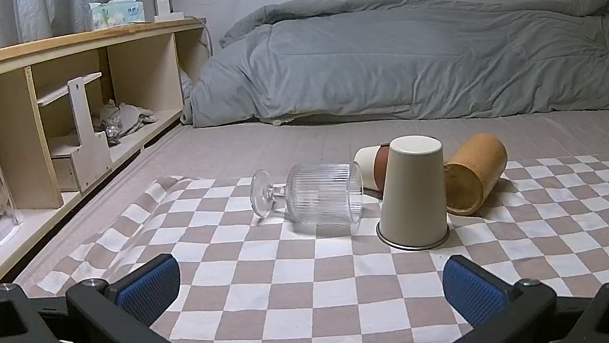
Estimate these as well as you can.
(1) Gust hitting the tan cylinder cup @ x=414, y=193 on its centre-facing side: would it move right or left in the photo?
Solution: right
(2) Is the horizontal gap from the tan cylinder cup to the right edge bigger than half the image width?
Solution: no
